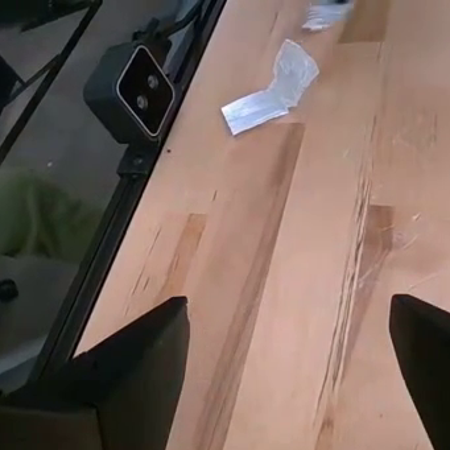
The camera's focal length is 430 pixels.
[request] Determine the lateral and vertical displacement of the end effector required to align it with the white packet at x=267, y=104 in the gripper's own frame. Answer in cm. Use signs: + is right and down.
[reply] [-0.4, -3.9]
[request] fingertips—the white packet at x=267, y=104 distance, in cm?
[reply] 19.4
